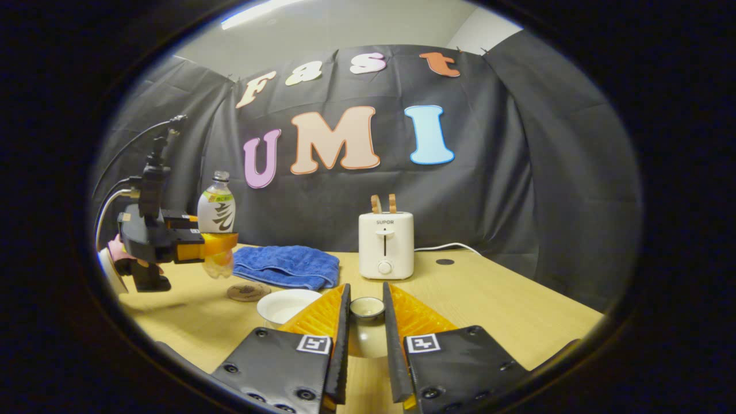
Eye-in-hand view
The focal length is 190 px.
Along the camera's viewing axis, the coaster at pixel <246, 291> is 0.284 m out.
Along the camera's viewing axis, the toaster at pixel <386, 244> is 0.406 m out.
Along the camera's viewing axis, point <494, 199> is 0.605 m out.
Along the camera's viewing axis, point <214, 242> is 0.199 m out.
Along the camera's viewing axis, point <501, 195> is 0.595 m out.
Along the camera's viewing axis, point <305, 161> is 0.712 m out.
